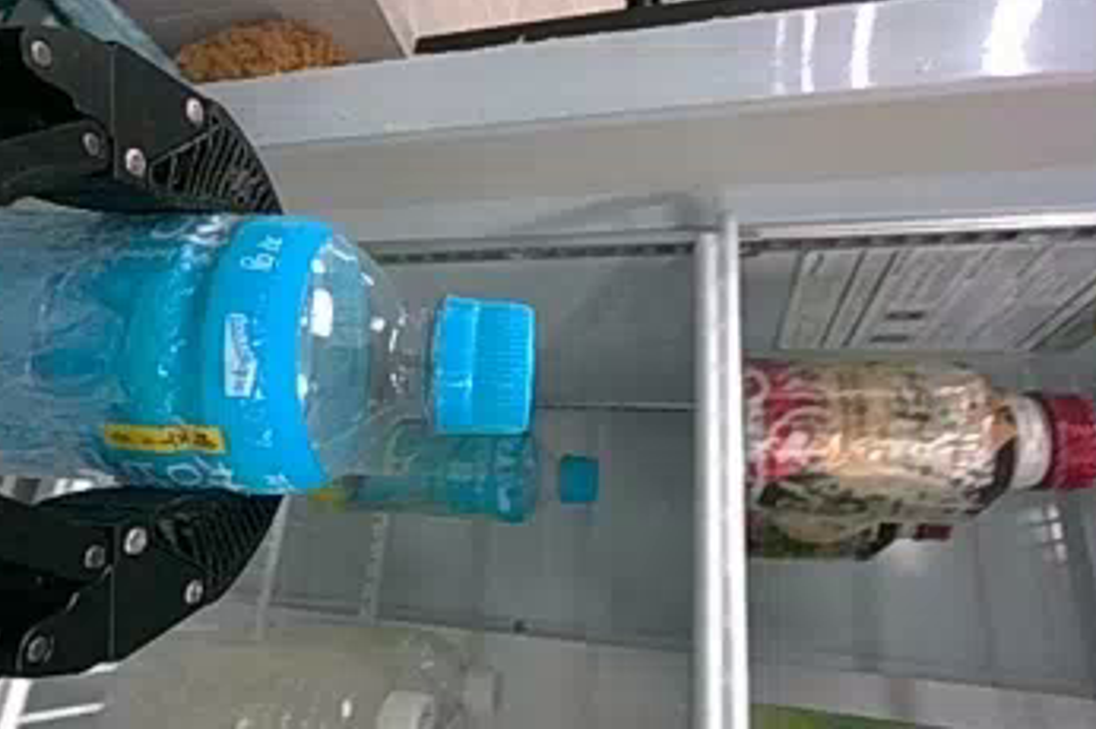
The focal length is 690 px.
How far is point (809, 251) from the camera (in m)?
0.316
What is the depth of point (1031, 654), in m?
0.489
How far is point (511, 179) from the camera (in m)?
0.289
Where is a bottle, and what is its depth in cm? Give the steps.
Pixel: (191, 353)
Endpoints: (233, 486), (237, 219)
Size in the image = sqrt((237 - 233)^2 + (486 - 219)^2) = 267 px
Actual size: about 5.7 cm
Distance from the camera = focal length * actual size / size in the image = 690 * 5.7 / 267 = 14.7 cm
